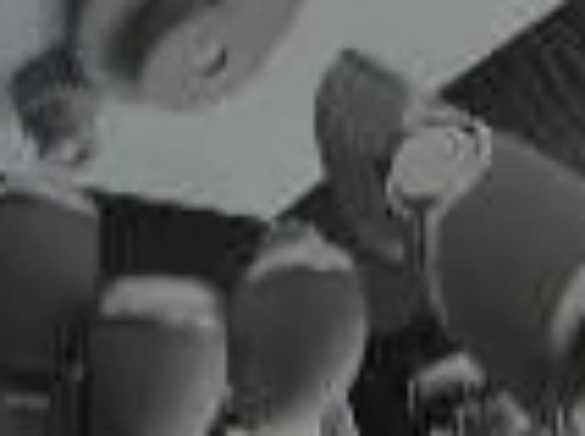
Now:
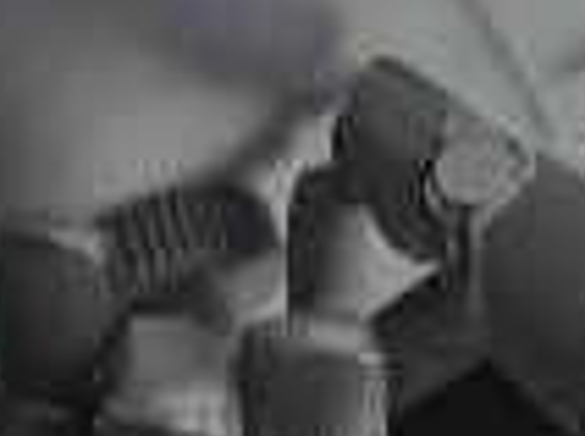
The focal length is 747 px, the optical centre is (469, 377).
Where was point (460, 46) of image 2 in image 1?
out of view
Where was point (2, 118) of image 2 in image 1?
out of view
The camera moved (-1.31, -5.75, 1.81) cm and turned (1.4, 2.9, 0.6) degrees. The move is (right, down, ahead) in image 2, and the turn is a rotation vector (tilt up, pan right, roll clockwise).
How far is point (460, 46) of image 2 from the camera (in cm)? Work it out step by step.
Match in image 1: out of view, so can't triangulate
Depth ≈ 13.4 cm
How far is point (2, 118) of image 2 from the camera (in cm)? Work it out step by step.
Match in image 1: out of view, so can't triangulate
Depth ≈ 8.4 cm
